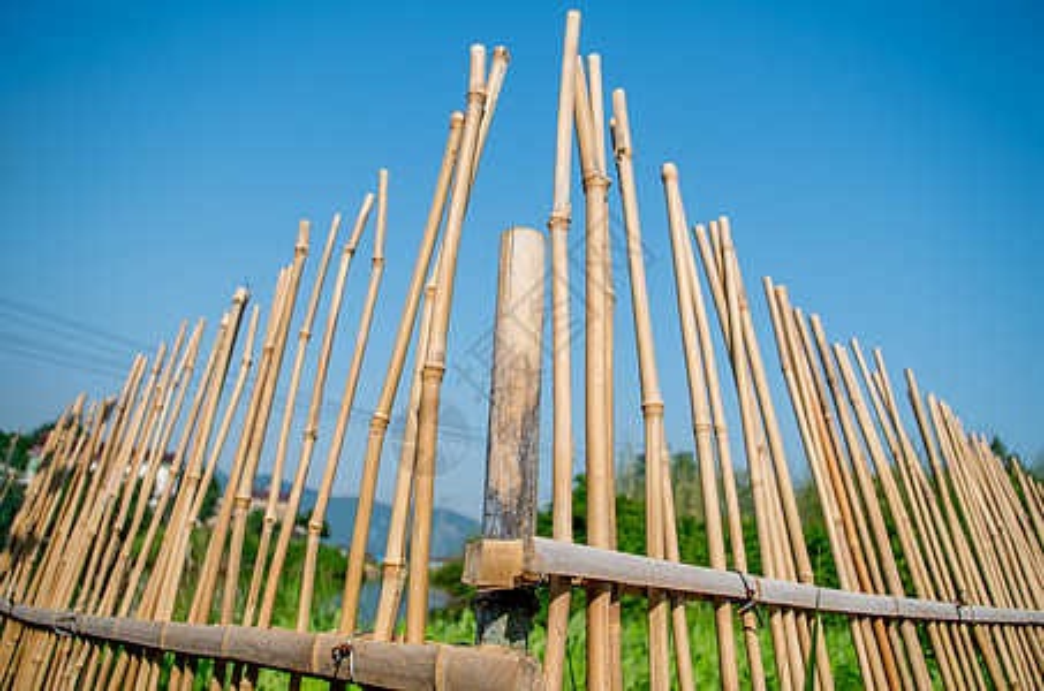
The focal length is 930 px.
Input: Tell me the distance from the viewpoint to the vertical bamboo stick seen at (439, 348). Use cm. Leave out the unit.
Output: 136.2
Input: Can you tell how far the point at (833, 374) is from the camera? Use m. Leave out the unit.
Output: 1.927
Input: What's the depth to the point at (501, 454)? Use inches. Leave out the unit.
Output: 50.7
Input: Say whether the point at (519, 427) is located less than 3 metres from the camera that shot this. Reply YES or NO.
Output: YES
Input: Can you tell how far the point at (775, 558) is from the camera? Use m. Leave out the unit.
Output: 1.556
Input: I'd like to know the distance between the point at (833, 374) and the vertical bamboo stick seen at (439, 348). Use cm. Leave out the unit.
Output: 95.3
